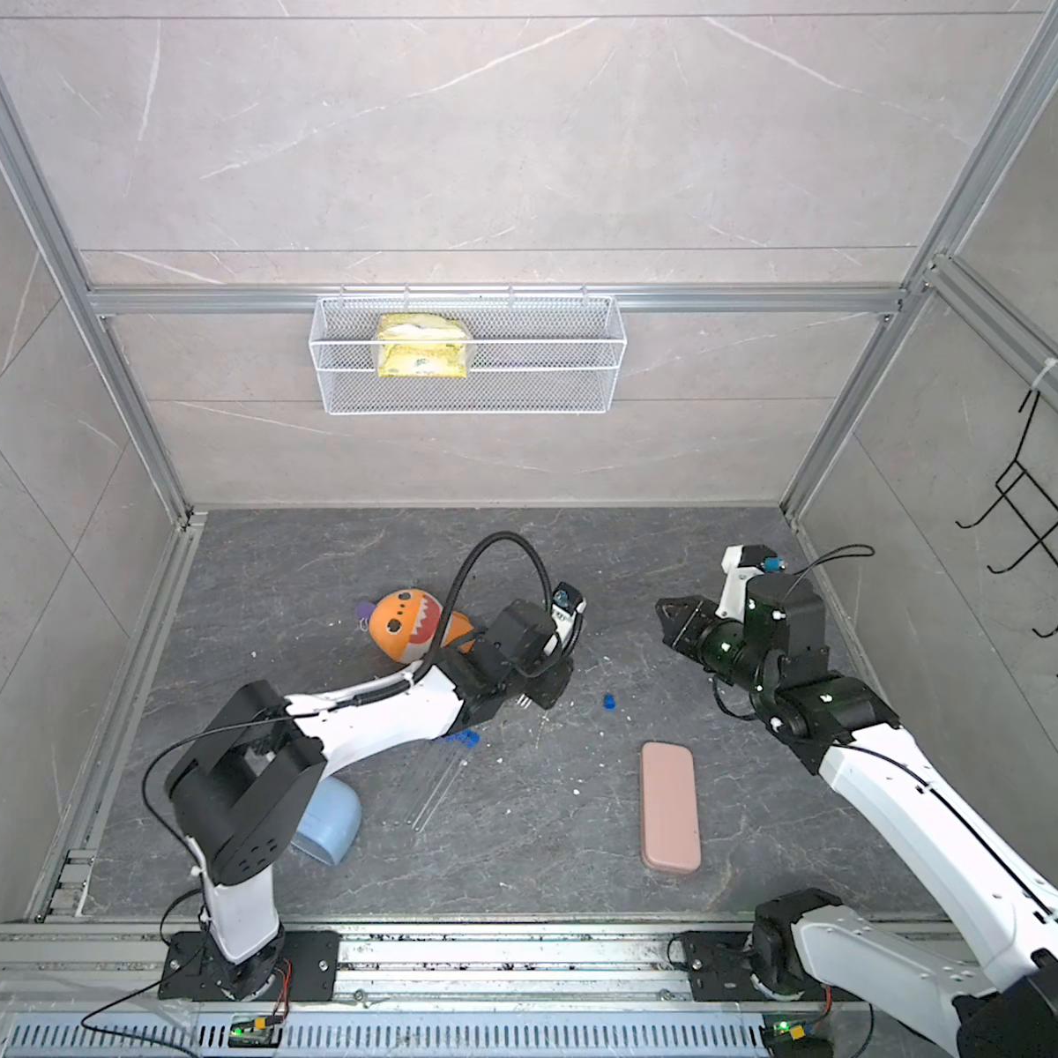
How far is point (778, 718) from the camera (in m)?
0.572
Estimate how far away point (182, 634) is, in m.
1.061
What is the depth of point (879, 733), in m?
0.529
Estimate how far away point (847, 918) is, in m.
0.619
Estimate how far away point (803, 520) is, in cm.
127.3
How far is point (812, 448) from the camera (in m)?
1.164
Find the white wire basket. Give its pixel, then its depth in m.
(519, 365), 0.958 m
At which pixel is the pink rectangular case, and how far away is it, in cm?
(668, 844), 82.1 cm
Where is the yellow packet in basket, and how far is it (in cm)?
(434, 351), 88.2 cm
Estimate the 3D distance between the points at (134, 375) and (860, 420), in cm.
121.2
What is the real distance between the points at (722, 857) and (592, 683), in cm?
28.7
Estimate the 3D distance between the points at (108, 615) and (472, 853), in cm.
68.4
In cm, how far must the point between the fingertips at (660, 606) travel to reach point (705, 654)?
12.1
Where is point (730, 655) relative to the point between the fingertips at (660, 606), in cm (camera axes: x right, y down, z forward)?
2.6, 4.1, -14.3
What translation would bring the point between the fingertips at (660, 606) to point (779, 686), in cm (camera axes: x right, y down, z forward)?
4.2, 6.0, -21.1
